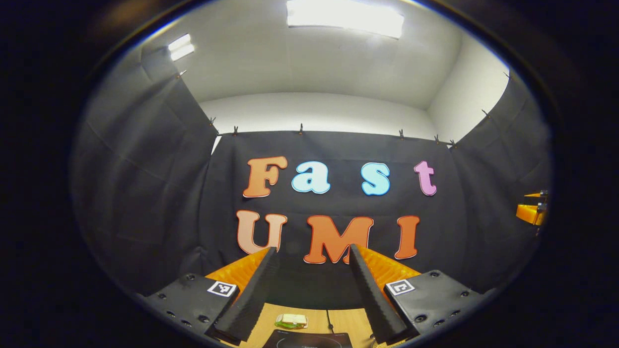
the spot at (429, 254) further from lens than the spot at (291, 143)
Yes or no? Answer: No
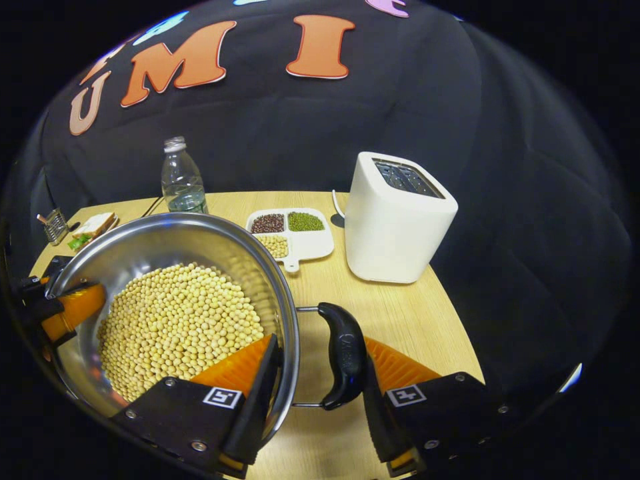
the spot at (240, 117) further from lens than the spot at (295, 178)
Yes or no? Answer: No
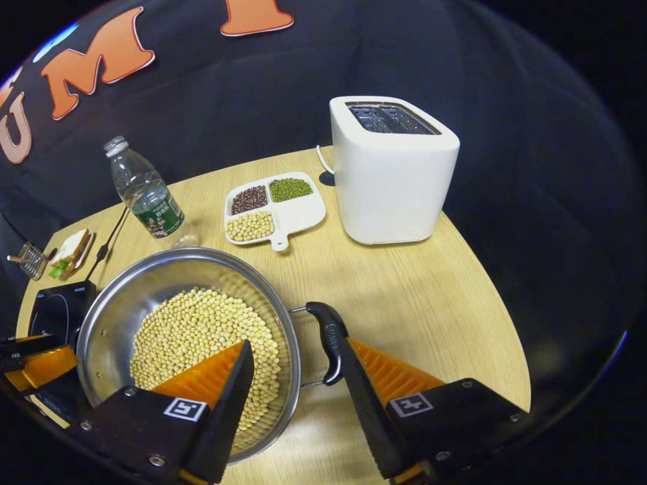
the spot at (246, 296) further from lens than the spot at (286, 318)
Yes or no? Answer: Yes
